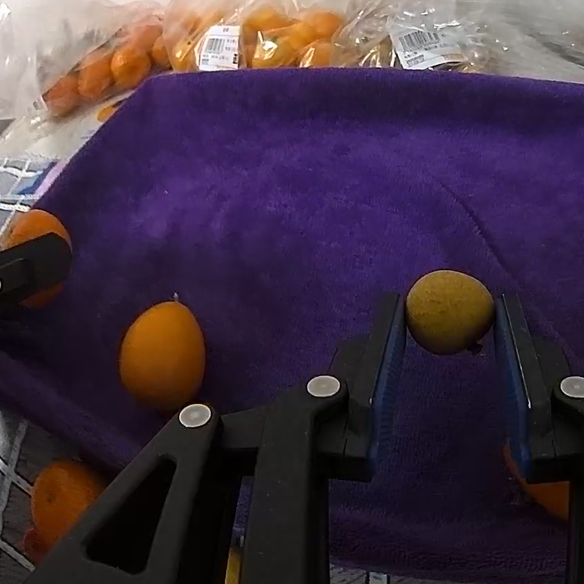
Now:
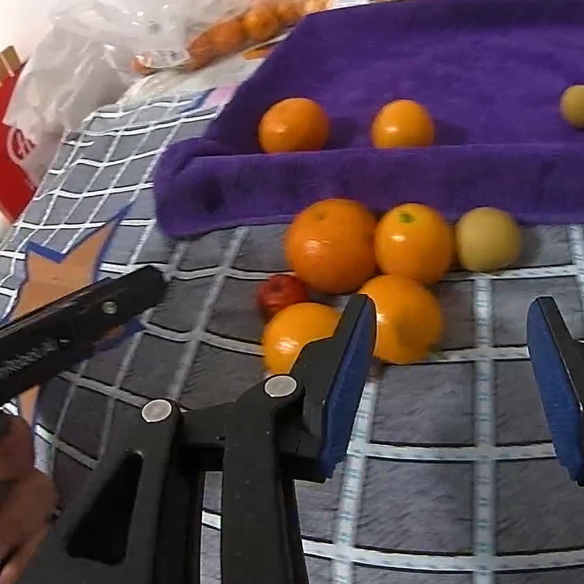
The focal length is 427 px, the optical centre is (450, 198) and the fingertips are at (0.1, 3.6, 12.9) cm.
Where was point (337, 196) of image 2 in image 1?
[72, 453]
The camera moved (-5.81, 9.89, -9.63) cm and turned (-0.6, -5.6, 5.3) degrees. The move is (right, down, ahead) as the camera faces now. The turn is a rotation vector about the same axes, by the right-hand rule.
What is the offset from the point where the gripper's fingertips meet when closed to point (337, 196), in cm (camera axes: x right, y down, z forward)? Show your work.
Match in image 1: (72, 453)
Lens distortion: too large to triangulate
Estimated depth ≈ 19.2 cm
Right of the camera = (x - centre x) * depth / focal length = (337 - 450) * 19.2 / 427 = -5.1 cm
Down from the camera = (y - centre y) * depth / focal length = (196 - 198) * 19.2 / 427 = -0.1 cm
From the fingertips = (right, down, depth) - fingertips = (-5.1, -0.1, 19.2) - (0.1, 3.6, 12.9) = (-5.2, -3.7, 6.3) cm
Between the fingers? no
